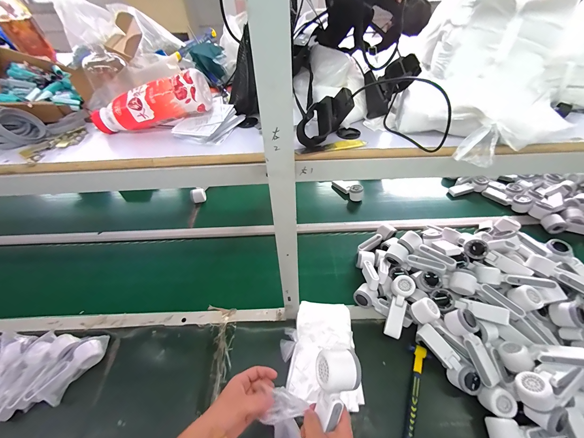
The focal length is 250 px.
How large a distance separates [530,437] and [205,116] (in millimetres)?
925

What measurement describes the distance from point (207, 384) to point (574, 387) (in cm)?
85.5

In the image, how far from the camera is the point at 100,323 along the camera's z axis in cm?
76.1

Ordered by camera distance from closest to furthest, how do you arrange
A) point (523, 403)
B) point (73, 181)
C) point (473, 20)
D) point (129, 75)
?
point (473, 20), point (73, 181), point (129, 75), point (523, 403)

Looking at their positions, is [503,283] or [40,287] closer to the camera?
[503,283]

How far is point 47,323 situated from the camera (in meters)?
0.756

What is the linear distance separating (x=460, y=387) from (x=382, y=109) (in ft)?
2.152

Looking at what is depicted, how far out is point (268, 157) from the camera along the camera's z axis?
0.341m

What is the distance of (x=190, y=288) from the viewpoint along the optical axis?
971 mm

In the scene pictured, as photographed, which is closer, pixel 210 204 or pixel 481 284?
pixel 481 284

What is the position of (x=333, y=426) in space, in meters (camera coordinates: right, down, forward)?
(0.062, 0.314, 0.379)

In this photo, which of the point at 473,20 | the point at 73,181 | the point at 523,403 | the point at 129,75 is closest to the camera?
the point at 473,20

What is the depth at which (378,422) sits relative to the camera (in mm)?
583

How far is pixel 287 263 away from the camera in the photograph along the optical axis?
0.525 meters

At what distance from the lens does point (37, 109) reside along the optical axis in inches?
17.52

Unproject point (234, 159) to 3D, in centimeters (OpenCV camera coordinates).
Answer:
(-9.0, -9.2, 39.1)

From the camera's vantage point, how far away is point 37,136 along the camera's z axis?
43.5cm

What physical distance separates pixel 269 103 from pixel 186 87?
0.188 m

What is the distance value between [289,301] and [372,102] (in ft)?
1.623

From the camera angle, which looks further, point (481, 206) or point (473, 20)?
point (481, 206)

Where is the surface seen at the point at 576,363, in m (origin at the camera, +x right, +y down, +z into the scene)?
(0.620, 0.315, 0.547)

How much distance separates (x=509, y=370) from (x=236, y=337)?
678 millimetres

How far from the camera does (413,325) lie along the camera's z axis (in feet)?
2.311
